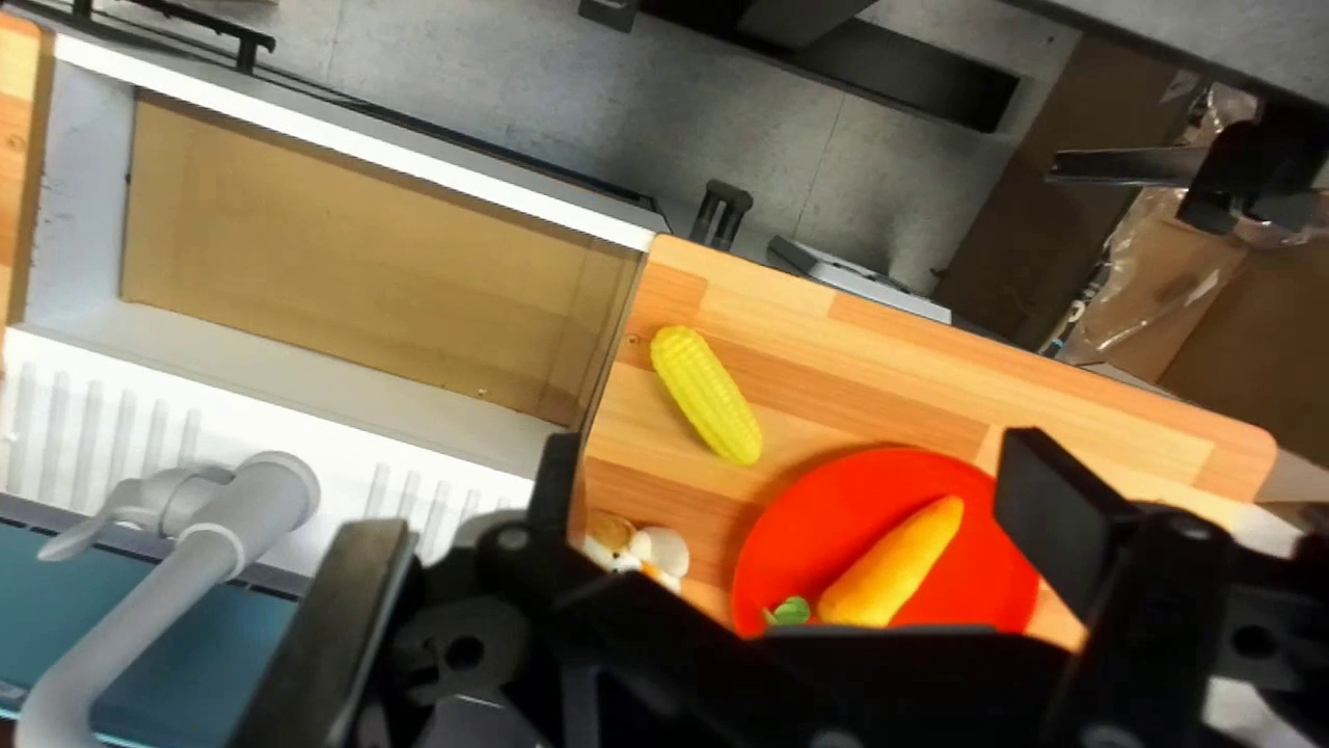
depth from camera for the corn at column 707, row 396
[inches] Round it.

16 in.

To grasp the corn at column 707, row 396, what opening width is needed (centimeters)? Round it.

3 cm.

